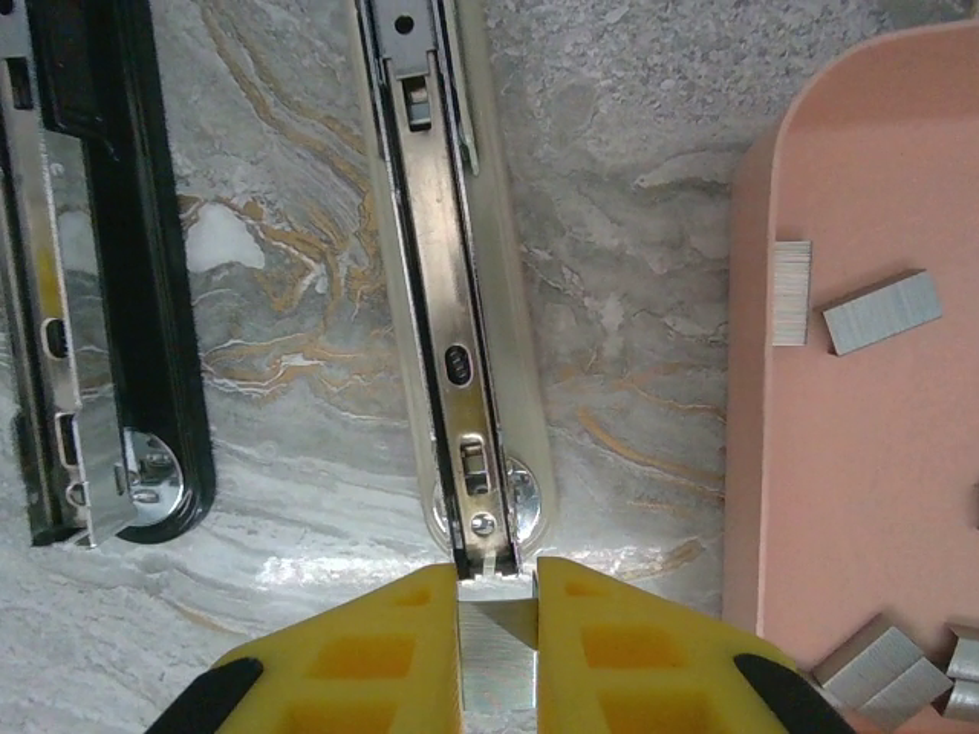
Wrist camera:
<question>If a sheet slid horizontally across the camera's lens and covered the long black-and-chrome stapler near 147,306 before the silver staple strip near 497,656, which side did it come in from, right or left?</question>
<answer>Left.</answer>
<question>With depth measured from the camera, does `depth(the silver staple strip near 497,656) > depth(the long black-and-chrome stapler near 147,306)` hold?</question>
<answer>No.</answer>
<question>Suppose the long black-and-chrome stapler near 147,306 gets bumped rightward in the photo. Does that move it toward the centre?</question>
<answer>Yes.</answer>
